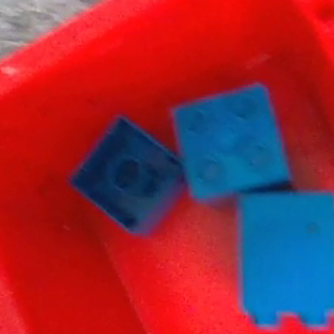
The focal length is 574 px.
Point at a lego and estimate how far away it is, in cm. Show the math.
Location: (231, 139)
Edges: (217, 95), (243, 191)
Apparent span = √((243 - 217)² + (191 - 95)²) = 99 px
Actual span ≈ 3.2 cm
Distance from the camera = focal length · actual span / apparent span = 574 · 3.2 / 99 = 18.6 cm
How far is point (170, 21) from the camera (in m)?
0.163
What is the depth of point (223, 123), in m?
0.184
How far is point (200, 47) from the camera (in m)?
0.187
